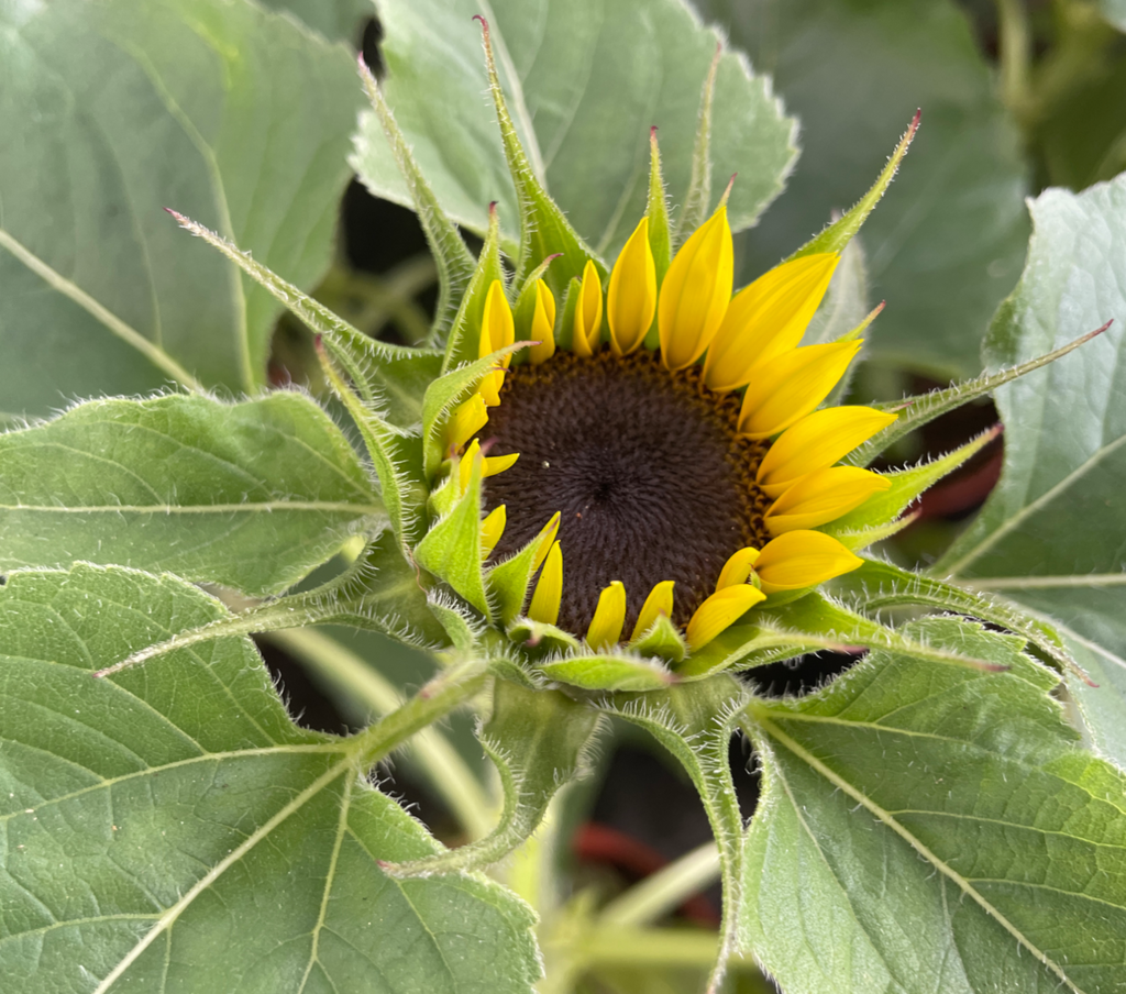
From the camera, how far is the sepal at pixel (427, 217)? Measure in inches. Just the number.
9.5
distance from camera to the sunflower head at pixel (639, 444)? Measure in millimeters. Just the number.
268
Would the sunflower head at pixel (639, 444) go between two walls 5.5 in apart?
yes
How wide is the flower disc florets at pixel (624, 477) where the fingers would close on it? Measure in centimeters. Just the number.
5.0
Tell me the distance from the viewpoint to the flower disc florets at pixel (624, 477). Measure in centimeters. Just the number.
26.1
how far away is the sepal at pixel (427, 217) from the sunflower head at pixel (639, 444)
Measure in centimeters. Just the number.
5.6
